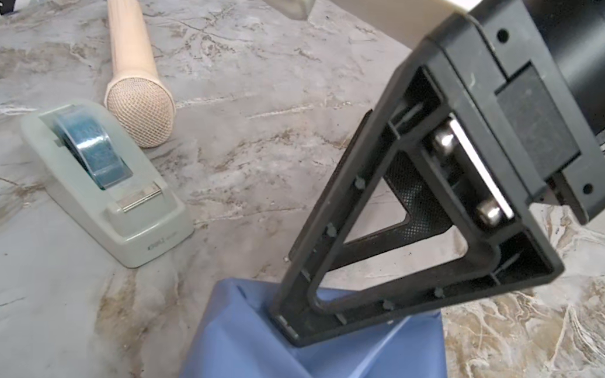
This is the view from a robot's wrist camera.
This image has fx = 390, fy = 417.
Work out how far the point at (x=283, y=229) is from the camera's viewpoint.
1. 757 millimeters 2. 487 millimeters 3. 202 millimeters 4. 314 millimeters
4.
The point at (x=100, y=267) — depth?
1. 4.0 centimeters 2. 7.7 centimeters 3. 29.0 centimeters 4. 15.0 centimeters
3.
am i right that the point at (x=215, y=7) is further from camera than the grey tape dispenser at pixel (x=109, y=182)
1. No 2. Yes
2.
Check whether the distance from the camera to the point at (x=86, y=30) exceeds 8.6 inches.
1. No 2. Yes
2.
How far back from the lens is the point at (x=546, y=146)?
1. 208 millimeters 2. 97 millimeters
2.
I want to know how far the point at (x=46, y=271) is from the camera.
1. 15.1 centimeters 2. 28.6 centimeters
2.
